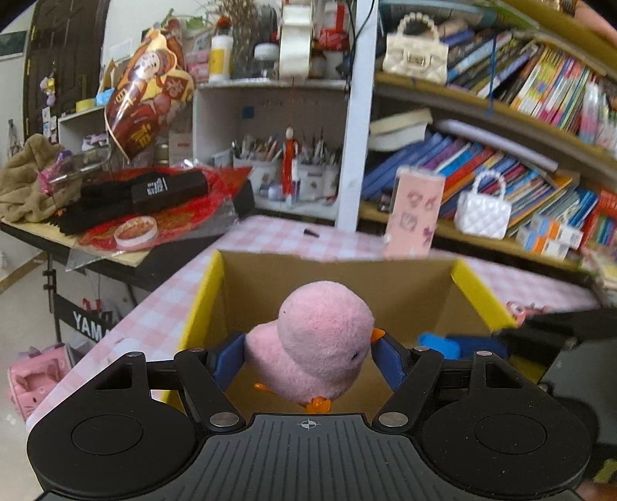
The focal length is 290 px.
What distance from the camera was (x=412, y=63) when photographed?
407mm

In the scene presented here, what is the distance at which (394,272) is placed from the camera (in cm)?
27.0

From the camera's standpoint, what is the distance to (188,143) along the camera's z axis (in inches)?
27.04

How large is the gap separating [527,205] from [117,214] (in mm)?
891

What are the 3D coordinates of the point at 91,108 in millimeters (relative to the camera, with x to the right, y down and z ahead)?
(-797, -570, 698)

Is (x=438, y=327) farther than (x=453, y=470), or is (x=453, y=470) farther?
(x=438, y=327)

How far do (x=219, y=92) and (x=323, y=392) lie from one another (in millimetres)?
805

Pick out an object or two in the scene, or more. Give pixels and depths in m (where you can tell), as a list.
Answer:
- open cardboard box (336,278)
- pink plush chick (320,343): 0.110 m

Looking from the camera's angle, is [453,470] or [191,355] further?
[191,355]

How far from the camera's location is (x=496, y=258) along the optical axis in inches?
21.50

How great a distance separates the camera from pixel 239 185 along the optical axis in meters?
0.590

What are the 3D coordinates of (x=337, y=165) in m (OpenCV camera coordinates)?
(0.069, -0.258, 0.715)

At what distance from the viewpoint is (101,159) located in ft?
1.853

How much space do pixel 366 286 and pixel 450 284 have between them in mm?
92

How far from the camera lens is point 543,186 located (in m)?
0.496

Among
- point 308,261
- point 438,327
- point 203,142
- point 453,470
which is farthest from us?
point 203,142

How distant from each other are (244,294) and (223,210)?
0.299m

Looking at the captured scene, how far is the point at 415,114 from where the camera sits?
503 mm
